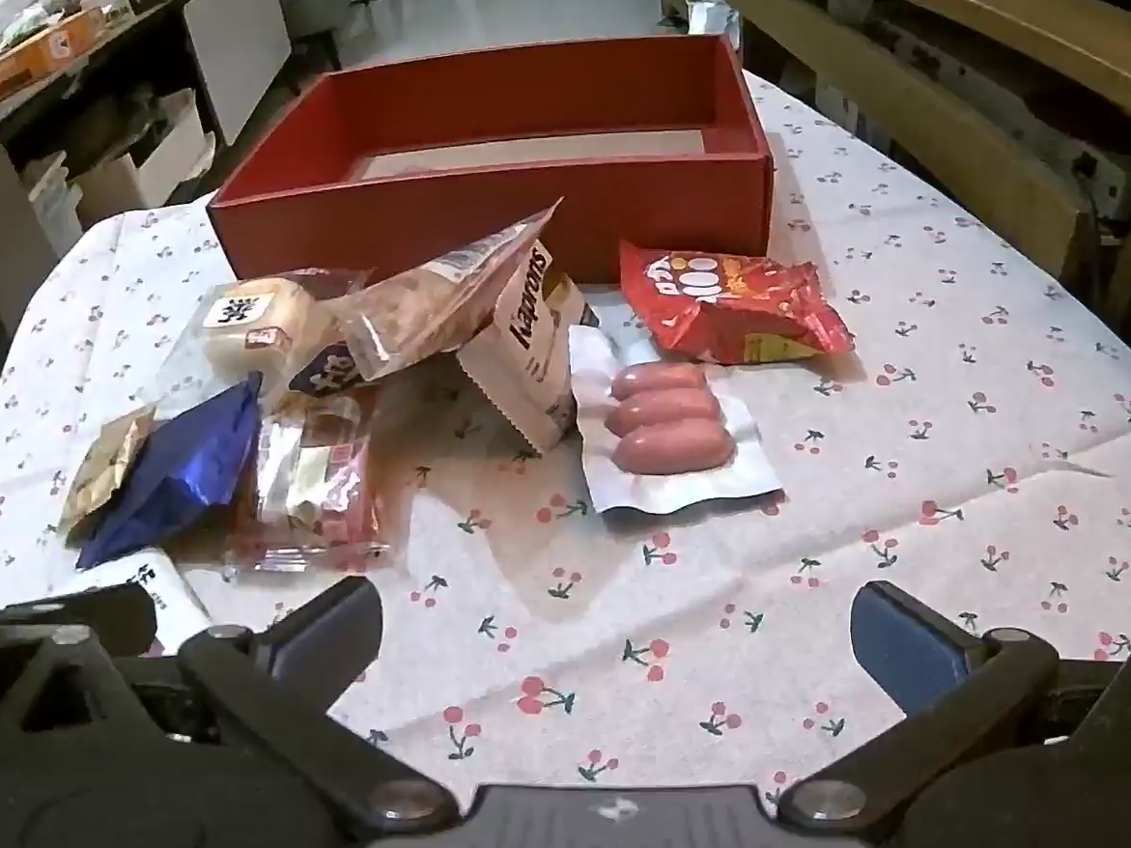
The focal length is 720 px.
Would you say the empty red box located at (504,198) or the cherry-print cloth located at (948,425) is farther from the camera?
In terms of distance to the camera, between the empty red box located at (504,198) and the cherry-print cloth located at (948,425) the larger belongs to the empty red box.
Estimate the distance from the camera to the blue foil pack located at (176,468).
The blue foil pack located at (176,468) is at a depth of 9.5 inches.
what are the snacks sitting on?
they're on a table covered with a pale patterned cloth.
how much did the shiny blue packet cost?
the photo doesn't show a price for it, so i can't tell.
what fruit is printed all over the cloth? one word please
cherries
